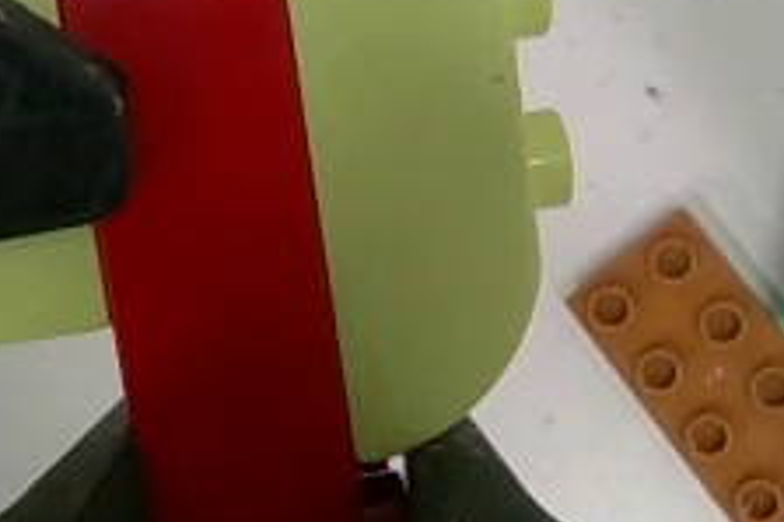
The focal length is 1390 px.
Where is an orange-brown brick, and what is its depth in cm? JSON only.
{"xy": [705, 359], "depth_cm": 28.0}
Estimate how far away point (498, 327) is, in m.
0.123
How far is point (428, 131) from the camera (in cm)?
12.0
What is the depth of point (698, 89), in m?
0.290
